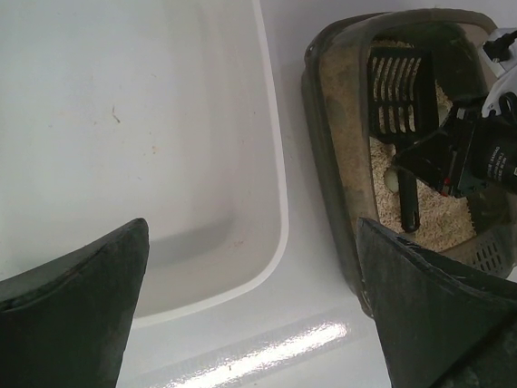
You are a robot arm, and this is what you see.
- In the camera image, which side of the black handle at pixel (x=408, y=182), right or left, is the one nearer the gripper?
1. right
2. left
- 2. left
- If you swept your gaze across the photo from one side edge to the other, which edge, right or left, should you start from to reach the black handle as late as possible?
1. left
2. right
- 1. left
